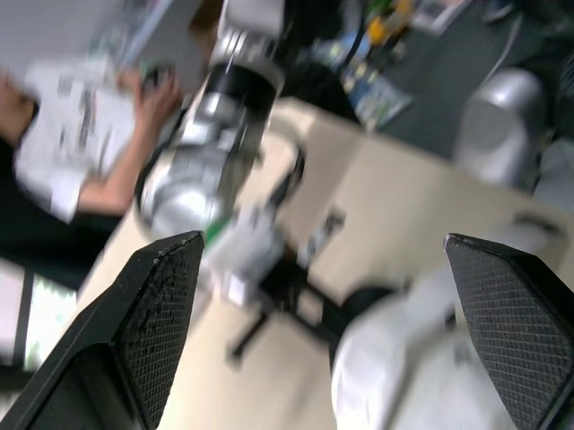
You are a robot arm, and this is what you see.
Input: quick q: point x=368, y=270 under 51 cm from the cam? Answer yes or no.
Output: Yes
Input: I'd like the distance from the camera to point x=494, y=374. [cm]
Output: 8.0 cm
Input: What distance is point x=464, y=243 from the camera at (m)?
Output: 0.093 m
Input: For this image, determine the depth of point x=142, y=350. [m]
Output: 0.064 m
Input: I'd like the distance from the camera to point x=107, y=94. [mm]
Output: 1069 mm
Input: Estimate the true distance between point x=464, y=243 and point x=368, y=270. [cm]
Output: 16.8 cm
